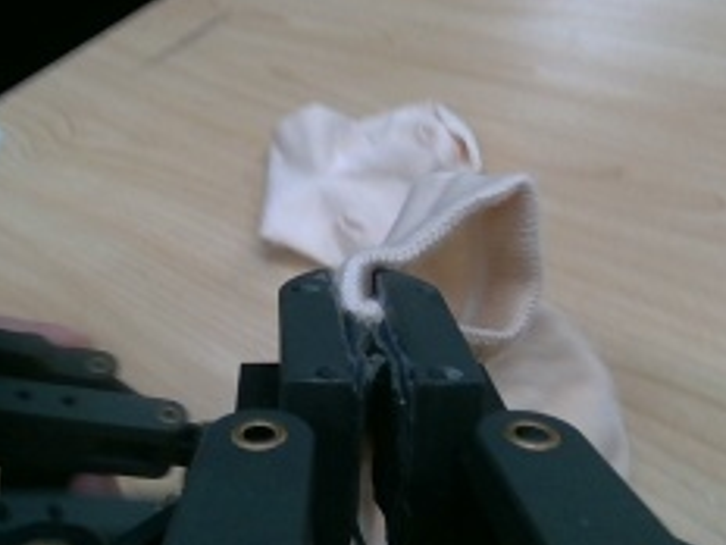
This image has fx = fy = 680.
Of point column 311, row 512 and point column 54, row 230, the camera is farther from point column 54, row 230.
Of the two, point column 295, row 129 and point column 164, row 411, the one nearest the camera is point column 164, row 411.
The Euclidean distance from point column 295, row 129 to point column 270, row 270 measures 3 inches.
